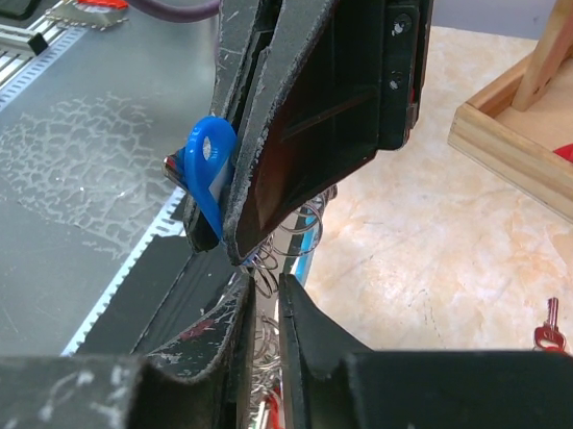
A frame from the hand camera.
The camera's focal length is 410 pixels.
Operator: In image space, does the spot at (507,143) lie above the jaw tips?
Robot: yes
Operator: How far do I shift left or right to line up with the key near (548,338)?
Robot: right 23.7 centimeters
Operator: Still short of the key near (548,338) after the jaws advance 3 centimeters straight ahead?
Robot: yes
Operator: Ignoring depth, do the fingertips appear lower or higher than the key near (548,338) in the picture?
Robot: higher
